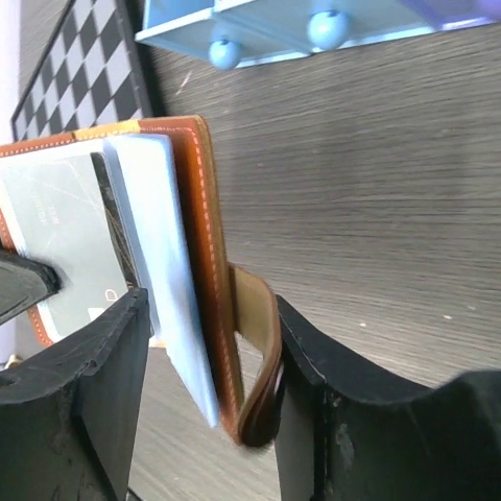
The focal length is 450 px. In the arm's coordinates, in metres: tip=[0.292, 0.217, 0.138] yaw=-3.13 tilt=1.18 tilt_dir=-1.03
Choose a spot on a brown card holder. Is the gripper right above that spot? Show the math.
Brown card holder: pixel (237, 297)
Where the gripper would land: (204, 302)
Error right in the picture: about 0.019 m
Error up in the picture: about 0.003 m
Picture right, in the arm's axes = (cos(yaw), sin(yaw)) = (cos(-3.13), sin(-3.13)) = (-1.000, -0.012)
Picture up, in the arm's axes = (-sin(yaw), cos(yaw)) = (0.012, -1.000)
Move = error right * picture right + error up * picture up = 0.019 * (-1.000, -0.012) + 0.003 * (0.012, -1.000) = (-0.019, -0.003) m
Goal = tip + move = (0.292, 0.217) + (-0.019, -0.003) = (0.273, 0.214) m
Length of the move = sqrt((-0.019)^2 + (-0.003)^2) = 0.019 m
Lined up (within 0.02 m)? 0.019 < 0.02, so yes
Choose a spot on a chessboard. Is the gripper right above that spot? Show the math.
Chessboard: pixel (89, 91)
Where the gripper would land: (204, 302)
Error right in the picture: about -0.297 m
Error up in the picture: about 0.187 m
Picture right, in the arm's axes = (cos(yaw), sin(yaw)) = (cos(-3.13), sin(-3.13)) = (-1.000, -0.012)
Picture up, in the arm's axes = (-sin(yaw), cos(yaw)) = (0.012, -1.000)
Move = error right * picture right + error up * picture up = -0.297 * (-1.000, -0.012) + 0.187 * (0.012, -1.000) = (0.299, -0.183) m
Goal = tip + move = (0.292, 0.217) + (0.299, -0.183) = (0.591, 0.034) m
Length of the move = sqrt(0.299^2 + (-0.183)^2) = 0.351 m
Lined up (within 0.02 m)? 0.351 >= 0.02, so no
